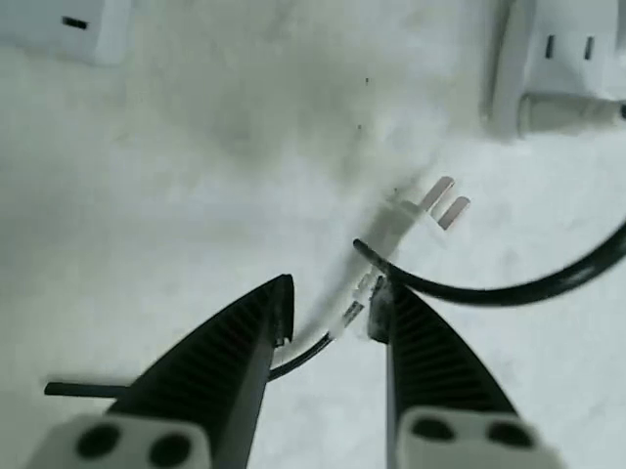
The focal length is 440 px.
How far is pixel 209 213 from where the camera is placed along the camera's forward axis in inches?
6.03

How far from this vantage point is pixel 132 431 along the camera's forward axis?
0.074 metres

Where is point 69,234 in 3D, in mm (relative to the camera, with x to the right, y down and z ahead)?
(-85, 0, 149)

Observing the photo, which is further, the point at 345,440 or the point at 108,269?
the point at 345,440

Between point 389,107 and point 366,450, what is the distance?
139 millimetres

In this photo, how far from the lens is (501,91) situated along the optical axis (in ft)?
0.492

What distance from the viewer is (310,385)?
17.5 centimetres

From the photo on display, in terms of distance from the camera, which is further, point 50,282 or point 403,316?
point 50,282

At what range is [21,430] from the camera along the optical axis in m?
0.164

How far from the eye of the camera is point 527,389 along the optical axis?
189 millimetres

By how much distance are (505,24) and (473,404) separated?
0.128 meters

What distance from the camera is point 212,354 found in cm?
9.9

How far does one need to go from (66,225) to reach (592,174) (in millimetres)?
190

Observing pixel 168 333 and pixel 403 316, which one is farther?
pixel 168 333

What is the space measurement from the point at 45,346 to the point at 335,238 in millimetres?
110

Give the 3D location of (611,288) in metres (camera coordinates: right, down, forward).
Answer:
(0.119, 0.022, 0.183)

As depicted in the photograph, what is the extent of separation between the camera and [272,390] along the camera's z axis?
0.569 ft

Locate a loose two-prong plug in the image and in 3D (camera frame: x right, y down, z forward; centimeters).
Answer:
(395, 229), at (2.7, -0.2, 16.3)
